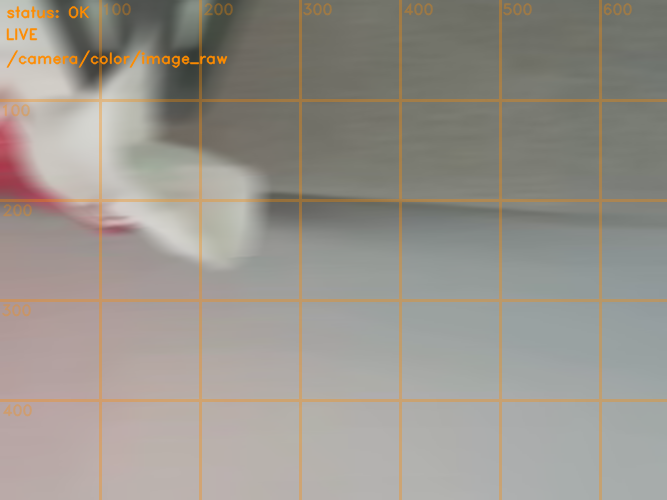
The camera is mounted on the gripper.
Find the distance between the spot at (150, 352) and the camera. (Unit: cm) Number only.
43.3
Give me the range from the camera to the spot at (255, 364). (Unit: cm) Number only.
43.6
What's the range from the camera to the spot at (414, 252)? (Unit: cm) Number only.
52.0
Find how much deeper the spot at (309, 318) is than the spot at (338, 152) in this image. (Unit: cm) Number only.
14.8
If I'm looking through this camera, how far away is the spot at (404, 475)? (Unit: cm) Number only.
39.1
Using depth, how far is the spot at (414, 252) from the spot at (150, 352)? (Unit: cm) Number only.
17.5
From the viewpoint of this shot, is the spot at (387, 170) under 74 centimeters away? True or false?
True
